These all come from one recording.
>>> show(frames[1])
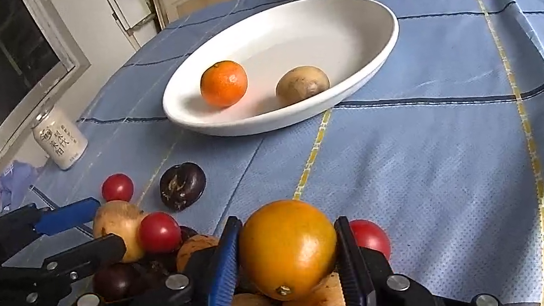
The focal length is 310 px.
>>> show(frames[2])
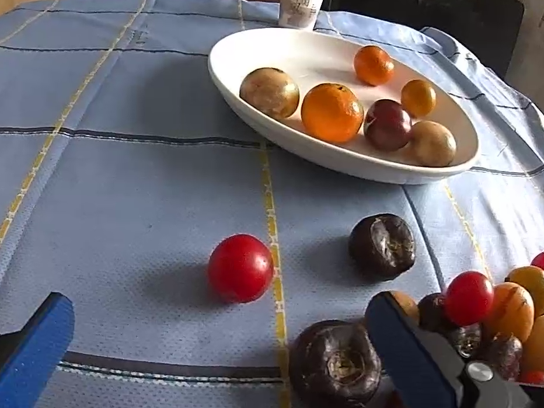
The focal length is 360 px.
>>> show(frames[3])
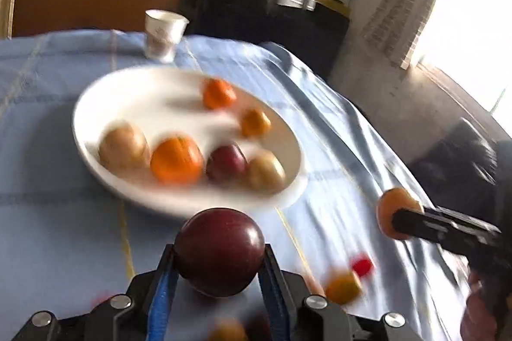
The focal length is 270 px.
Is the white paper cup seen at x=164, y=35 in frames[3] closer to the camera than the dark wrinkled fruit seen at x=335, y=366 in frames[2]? no
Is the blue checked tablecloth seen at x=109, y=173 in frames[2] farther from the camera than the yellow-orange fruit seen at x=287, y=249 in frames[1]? yes
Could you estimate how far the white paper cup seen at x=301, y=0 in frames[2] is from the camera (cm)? 44.8
